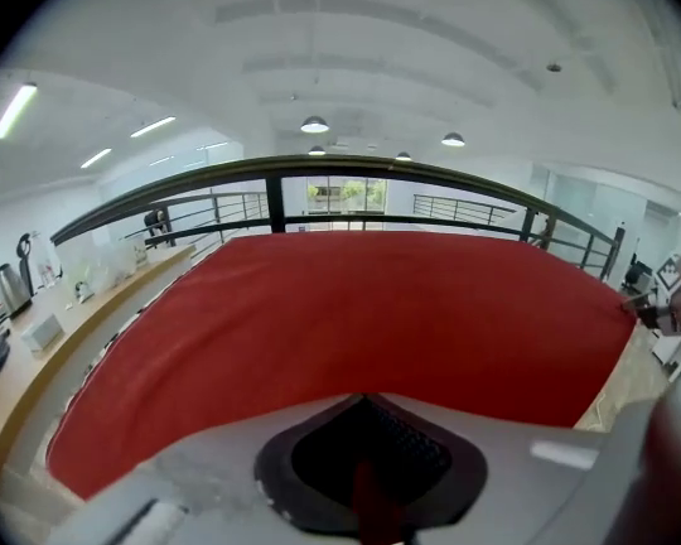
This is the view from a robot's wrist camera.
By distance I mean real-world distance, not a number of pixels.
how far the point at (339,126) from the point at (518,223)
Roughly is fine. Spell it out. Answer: Five hundred ninety centimetres
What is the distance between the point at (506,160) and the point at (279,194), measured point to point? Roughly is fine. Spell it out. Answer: Five hundred fifty-five centimetres
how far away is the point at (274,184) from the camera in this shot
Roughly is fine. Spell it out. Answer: Sixty-nine centimetres
